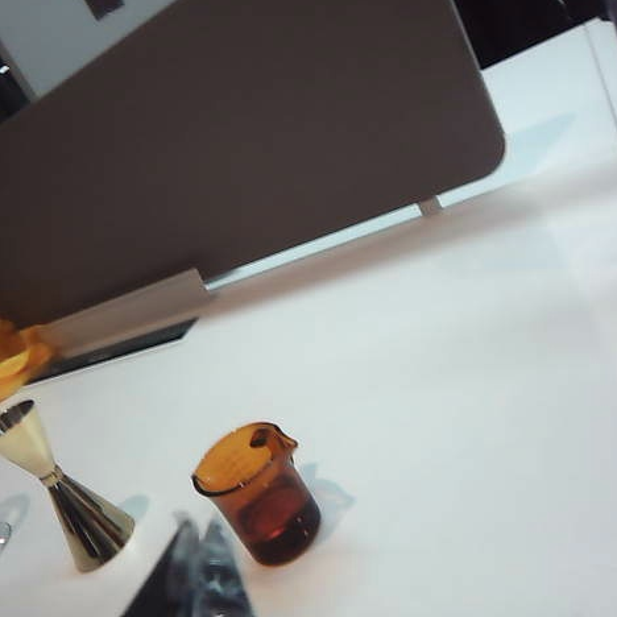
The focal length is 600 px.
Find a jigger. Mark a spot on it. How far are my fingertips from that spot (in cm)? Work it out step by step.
Where the fingertips would meet: pixel (203, 532), depth ≈ 9.6 cm
Jigger: pixel (98, 528), depth ≈ 43.9 cm
Forward = object depth − fingertip depth = 43.9 − 9.6 = 34.3 cm
Right of the fingertips ≈ -10.9 cm
Down from the fingertips ≈ 13.0 cm
Total distance = √(forward² + right² + down²) = √(34.3² + (-10.9)² + 13.0²) = 38.3 cm
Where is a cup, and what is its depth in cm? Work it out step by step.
Position in the image: (285, 528)
Edges: (222, 437), (311, 542)
Apparent span = √((311 − 222)² + (542 − 437)²) = 138 px
Physical span ≈ 8.1 cm
Distance = focal length × physical span ÷ apparent span = 600 × 8.1 ÷ 138 = 35.2 cm
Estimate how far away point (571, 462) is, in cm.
30.7
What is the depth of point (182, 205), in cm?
80.5
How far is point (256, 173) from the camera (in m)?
0.740
